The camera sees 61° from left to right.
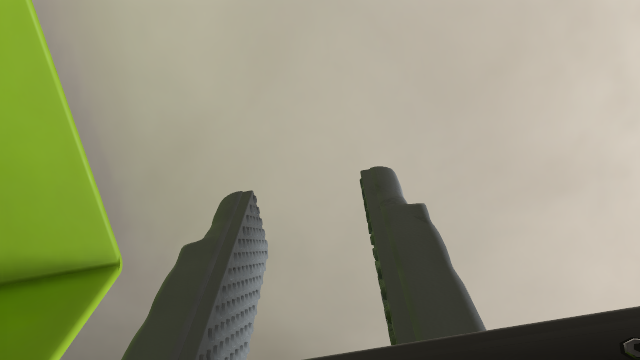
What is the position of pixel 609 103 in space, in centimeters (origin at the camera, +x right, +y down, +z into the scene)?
(42.5, -11.2, 79.7)

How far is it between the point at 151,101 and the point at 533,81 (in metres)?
0.558

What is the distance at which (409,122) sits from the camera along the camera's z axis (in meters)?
0.807

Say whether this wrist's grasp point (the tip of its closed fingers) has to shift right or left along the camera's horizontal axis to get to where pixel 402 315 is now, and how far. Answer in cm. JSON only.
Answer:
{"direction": "right", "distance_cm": 1.7}

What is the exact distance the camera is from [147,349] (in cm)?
10.3

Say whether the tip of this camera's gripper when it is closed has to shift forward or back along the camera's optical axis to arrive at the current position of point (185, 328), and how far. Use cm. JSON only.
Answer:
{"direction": "back", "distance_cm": 7.8}

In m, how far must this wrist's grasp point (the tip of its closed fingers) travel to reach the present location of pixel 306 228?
0.683

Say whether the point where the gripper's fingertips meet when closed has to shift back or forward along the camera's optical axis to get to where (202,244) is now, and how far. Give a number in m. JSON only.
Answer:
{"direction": "back", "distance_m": 0.041}

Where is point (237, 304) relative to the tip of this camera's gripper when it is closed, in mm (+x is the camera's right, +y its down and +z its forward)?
(-18, 20, -53)

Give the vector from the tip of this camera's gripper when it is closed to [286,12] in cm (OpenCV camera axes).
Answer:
(-4.4, -24.4, 57.1)

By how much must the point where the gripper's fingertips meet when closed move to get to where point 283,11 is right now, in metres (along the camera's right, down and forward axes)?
(-0.048, -0.246, 0.570)

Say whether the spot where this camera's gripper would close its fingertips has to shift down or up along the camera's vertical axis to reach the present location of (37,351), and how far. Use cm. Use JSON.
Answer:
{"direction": "down", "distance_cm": 18.6}

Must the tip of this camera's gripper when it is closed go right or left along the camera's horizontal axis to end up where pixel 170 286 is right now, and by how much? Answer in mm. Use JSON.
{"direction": "left", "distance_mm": 32}

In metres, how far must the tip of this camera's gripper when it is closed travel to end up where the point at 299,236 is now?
0.690

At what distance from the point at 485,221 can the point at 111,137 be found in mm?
592

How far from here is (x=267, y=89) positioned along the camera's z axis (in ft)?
2.598

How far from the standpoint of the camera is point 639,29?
762 mm

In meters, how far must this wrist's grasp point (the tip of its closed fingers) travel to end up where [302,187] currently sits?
0.657

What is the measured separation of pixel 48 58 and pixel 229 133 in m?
0.259

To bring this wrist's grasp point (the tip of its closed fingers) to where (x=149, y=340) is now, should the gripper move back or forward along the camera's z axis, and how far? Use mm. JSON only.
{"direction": "back", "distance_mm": 80}
